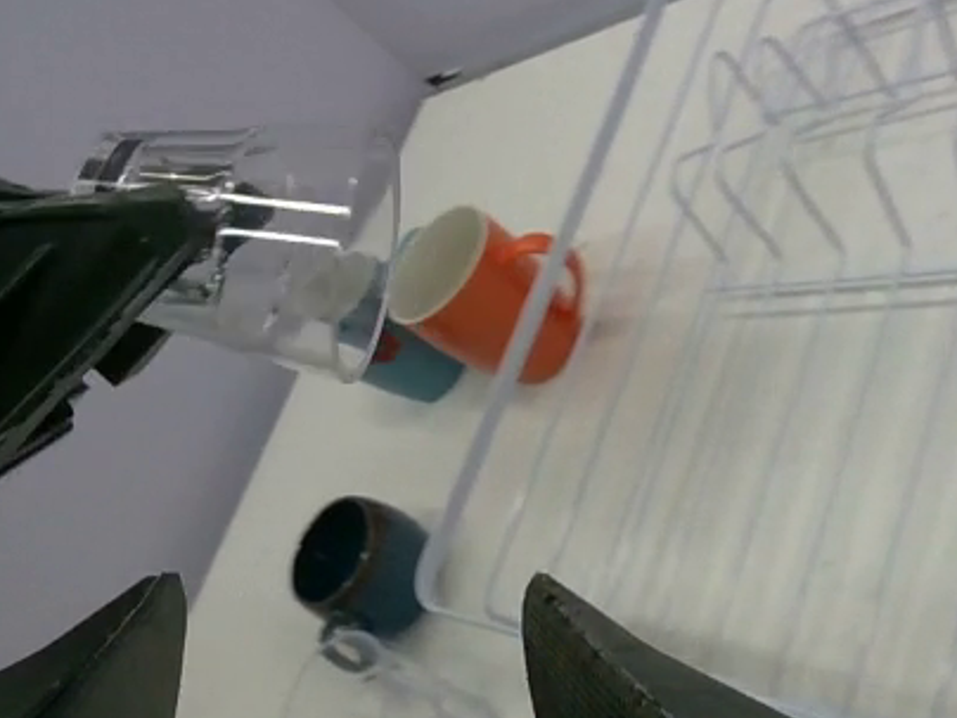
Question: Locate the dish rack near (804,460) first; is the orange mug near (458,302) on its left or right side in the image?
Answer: left

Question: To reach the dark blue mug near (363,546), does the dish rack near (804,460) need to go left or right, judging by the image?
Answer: left

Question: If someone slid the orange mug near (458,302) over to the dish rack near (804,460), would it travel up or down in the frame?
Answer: down

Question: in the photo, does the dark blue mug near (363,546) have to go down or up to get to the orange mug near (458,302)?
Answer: up

